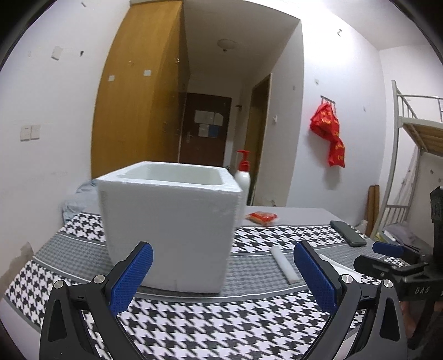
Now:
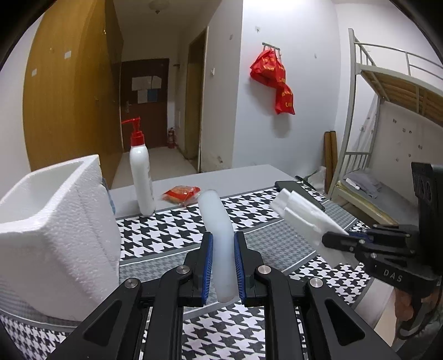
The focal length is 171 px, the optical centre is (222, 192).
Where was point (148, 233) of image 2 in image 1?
[239, 238]
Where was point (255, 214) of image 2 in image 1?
[317, 239]
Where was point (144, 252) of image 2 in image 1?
[239, 250]
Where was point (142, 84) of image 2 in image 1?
[204, 118]
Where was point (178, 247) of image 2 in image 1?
[265, 251]
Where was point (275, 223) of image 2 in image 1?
[331, 247]
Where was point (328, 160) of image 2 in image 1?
[370, 214]
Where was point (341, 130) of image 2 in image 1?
[384, 183]
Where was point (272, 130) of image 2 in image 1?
[323, 181]
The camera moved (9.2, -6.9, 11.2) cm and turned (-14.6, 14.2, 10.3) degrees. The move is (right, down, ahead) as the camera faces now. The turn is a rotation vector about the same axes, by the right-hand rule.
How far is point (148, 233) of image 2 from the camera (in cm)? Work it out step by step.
Same point in image 1: (239, 238)
Lens distortion: too large to triangulate
Depth by eye ≈ 29.7 cm
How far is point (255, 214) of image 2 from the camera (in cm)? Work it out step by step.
Same point in image 1: (317, 239)
Lens distortion: too large to triangulate
Depth by eye ≈ 36.8 cm
